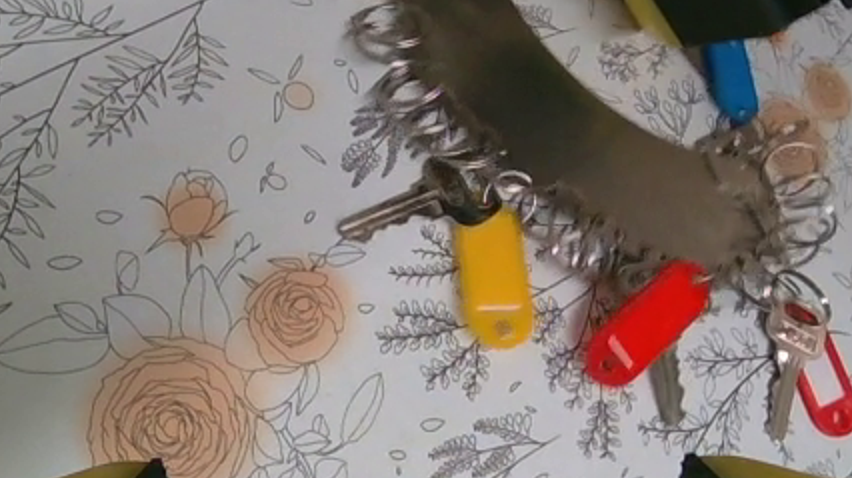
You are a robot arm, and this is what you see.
Which side of the small red key at pixel (659, 313) needs a block so the yellow-headed key at pixel (495, 289) can't slide sideways into it, left or right, from the camera's view?
1) right
2) left
-> 2
To centre the small red key at pixel (659, 313) in the photo, should the small red key at pixel (659, 313) be slid left or right, as seen from the camera?
1) left
2) right
-> 1
